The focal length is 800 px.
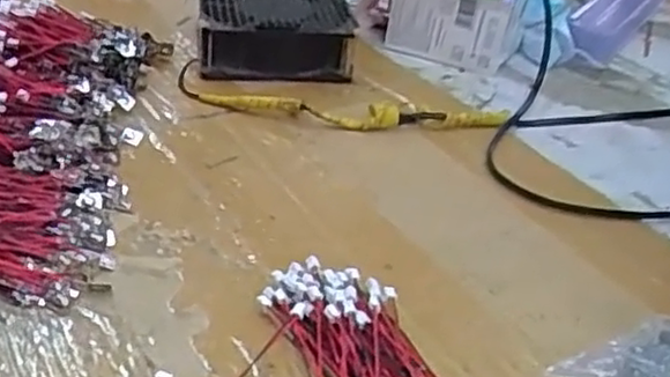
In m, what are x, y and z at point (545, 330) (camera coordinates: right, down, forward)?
(0.097, 0.066, 0.379)

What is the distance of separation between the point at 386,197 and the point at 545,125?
168 mm

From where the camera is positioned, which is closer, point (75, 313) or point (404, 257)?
point (75, 313)

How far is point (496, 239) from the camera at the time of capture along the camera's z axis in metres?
0.440

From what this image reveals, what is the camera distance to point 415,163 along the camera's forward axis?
51.3cm

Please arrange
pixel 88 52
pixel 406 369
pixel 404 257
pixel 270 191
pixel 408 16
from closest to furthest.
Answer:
pixel 406 369
pixel 404 257
pixel 270 191
pixel 88 52
pixel 408 16

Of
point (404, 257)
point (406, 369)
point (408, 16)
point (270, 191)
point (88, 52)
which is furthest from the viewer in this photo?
point (408, 16)

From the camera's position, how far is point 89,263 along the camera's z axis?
1.266 feet

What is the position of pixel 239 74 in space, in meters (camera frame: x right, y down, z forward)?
(-0.070, -0.084, 0.592)

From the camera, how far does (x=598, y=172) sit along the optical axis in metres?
0.529

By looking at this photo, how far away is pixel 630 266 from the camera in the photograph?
17.46 inches

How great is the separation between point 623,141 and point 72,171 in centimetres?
37.1

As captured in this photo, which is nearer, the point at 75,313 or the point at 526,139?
the point at 75,313

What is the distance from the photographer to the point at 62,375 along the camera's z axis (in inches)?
12.83

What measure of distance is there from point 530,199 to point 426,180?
0.061m

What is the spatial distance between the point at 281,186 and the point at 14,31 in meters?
0.213

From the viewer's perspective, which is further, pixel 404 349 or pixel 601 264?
pixel 601 264

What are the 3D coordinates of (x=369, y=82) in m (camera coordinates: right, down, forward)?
(0.025, -0.079, 0.609)

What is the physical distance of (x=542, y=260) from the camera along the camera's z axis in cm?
43.5

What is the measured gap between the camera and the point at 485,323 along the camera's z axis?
38.0cm

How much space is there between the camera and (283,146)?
0.519m

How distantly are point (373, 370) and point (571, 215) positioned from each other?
0.630 ft

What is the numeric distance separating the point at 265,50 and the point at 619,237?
0.272 metres
